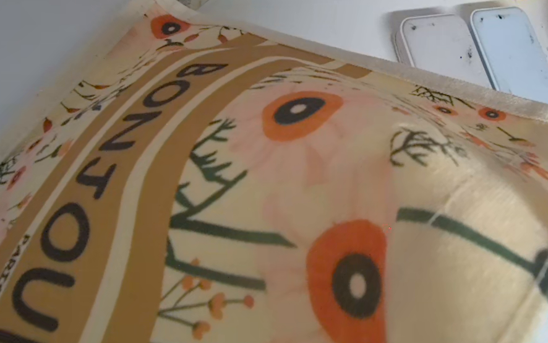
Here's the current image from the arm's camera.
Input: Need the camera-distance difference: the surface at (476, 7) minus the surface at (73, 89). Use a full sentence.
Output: The depth offset of the surface at (476, 7) relative to the surface at (73, 89) is 89 mm.
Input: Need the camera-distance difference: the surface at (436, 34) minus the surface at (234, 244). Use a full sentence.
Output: The depth offset of the surface at (436, 34) relative to the surface at (234, 244) is 280 mm.
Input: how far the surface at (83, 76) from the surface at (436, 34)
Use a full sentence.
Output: In the real scene, the surface at (83, 76) and the surface at (436, 34) are separated by 333 mm, point to point.
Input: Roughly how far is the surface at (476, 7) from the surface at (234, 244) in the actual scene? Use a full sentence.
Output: The vector from the surface at (476, 7) to the surface at (234, 244) has a length of 483 mm.
